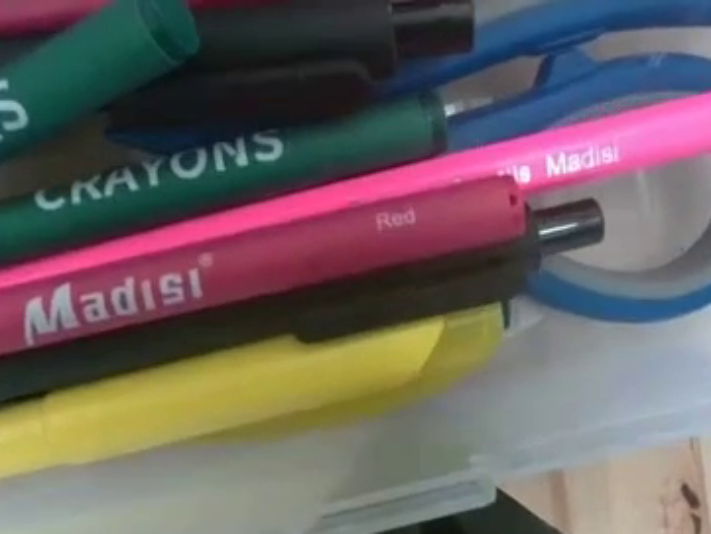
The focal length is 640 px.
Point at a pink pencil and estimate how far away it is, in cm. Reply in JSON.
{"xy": [678, 129], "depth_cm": 8.4}
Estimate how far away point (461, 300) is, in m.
0.082
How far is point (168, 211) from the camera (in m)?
0.082
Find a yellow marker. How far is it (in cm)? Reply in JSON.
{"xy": [215, 393], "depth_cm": 8.4}
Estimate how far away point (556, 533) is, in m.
0.072
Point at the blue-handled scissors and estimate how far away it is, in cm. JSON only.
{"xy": [581, 89], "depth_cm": 9.0}
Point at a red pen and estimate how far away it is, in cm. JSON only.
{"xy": [276, 259], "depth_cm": 8.0}
